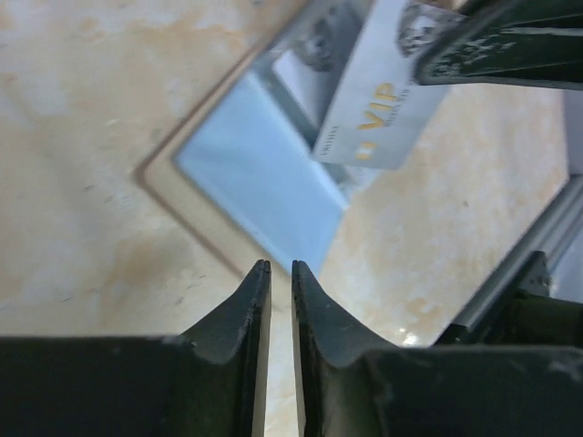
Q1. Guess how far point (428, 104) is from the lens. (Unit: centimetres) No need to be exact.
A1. Looks like 19 centimetres.

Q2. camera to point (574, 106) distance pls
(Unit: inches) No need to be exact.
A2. The camera is 22 inches from point (574, 106).

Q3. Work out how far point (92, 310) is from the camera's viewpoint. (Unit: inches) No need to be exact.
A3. Around 6 inches.

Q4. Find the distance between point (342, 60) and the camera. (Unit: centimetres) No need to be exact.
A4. 20 centimetres from the camera.

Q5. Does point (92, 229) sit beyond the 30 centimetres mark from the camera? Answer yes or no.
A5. no

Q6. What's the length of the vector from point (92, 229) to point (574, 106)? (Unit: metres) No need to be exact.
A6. I'd say 0.65 metres.

